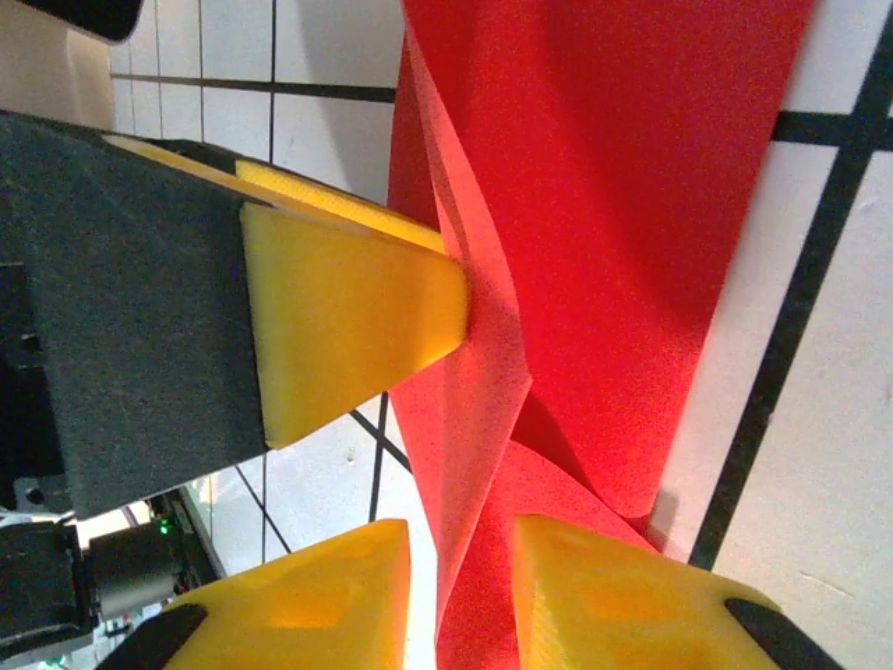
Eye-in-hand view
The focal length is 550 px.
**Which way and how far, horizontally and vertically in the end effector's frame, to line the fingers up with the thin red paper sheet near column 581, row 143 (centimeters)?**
It's 2.2 centimeters right and 6.0 centimeters up in the gripper's frame.

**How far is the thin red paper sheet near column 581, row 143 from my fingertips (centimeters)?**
My estimate: 7.4 centimeters.

